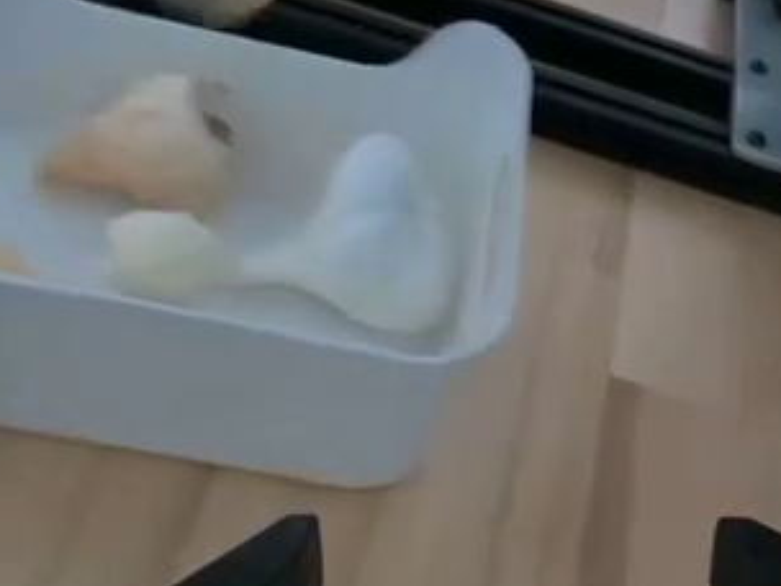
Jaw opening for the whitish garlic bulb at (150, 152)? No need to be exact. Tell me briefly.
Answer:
About 46 mm.
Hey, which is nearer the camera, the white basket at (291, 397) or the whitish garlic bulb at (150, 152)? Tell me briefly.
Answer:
The white basket is closer to the camera.
